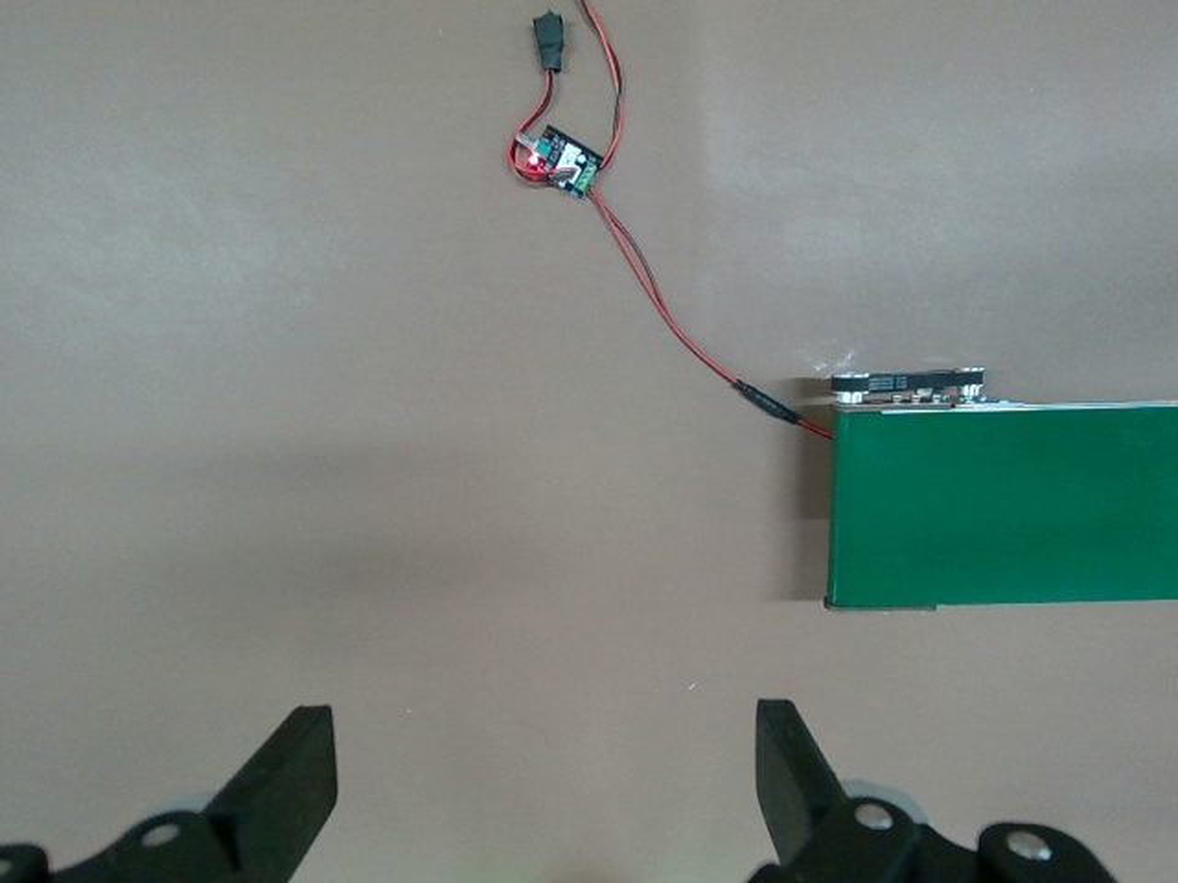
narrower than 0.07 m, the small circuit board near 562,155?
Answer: yes
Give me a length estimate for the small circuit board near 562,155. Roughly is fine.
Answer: around 0.05 m
